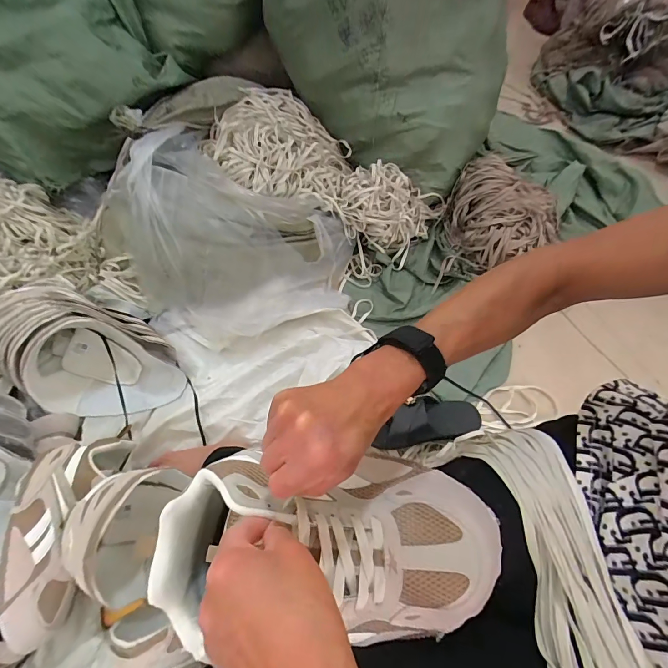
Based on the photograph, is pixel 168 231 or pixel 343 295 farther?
pixel 343 295

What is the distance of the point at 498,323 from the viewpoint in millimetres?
295

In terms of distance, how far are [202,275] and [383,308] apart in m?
0.408

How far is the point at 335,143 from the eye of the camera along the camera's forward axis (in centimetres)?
88.8

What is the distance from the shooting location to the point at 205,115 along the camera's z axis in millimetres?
865

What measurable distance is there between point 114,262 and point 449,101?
844 mm

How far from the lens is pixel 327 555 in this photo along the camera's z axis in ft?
0.877

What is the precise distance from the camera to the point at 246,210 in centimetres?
69.6

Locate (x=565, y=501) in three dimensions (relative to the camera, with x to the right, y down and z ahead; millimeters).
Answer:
(191, 139, 292)

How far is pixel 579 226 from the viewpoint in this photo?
95.4 cm

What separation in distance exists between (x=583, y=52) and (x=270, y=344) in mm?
1435

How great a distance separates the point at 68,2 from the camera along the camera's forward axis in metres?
0.766

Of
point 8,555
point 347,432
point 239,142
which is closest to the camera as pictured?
point 347,432

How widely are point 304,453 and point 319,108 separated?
90.9 cm

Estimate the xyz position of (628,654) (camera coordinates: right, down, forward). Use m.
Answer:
(0.209, 0.227, 0.251)

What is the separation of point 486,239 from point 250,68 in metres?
0.785

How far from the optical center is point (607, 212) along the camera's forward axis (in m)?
0.939

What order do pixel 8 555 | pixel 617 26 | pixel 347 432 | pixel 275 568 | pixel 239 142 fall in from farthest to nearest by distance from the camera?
pixel 617 26 → pixel 239 142 → pixel 8 555 → pixel 347 432 → pixel 275 568

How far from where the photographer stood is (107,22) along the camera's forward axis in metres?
0.804

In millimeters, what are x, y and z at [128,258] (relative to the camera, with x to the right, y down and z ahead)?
(-456, -168, 782)

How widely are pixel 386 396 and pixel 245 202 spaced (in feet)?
1.837

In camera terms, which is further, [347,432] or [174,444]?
[174,444]
